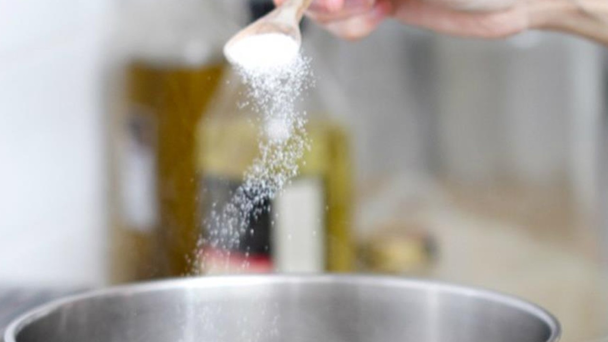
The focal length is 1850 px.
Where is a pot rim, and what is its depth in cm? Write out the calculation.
Pixel: (278, 277)
Edges: (4, 338), (560, 326)
Apparent size = √((560 - 4)² + (338 - 326)²) = 556 px
Physical size ≈ 25.9 cm
Distance = focal length · physical size / apparent size = 1850 · 25.9 / 556 = 86.2 cm
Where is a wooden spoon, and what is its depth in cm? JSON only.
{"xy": [281, 18], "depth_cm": 88.8}
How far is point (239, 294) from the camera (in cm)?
91.9
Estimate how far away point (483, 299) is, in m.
0.887
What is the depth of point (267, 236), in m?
1.331
